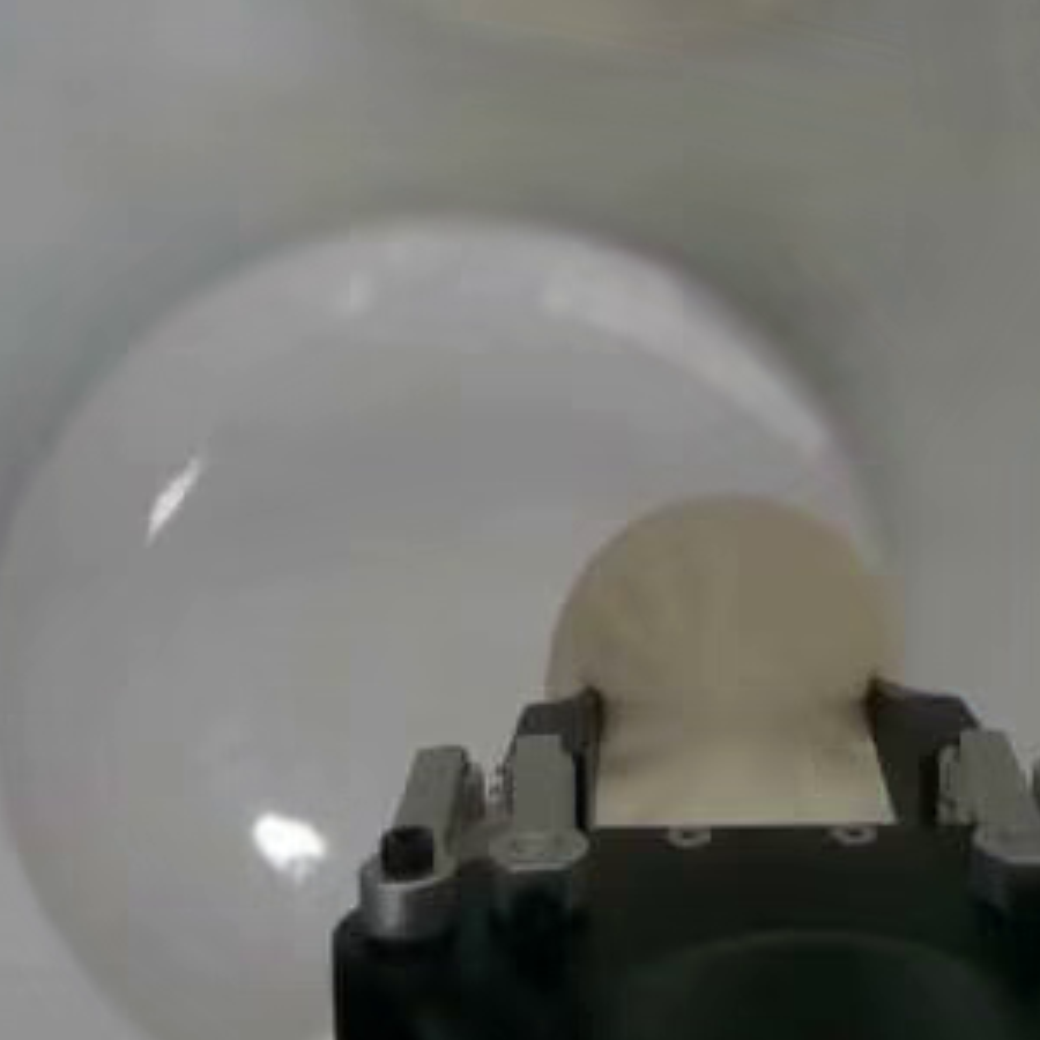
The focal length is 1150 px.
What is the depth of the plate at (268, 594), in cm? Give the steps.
Physical span ≈ 29.8 cm
Edge pixels: (43, 901), (656, 269)
Span in pixels = √((656 - 43)² + (901 - 269)²) = 880 px
Depth = focal length × physical span / span in pixels = 1150 × 29.8 / 880 = 38.9 cm
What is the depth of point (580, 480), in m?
0.43
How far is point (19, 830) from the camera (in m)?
0.37
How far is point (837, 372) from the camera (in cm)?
45.9
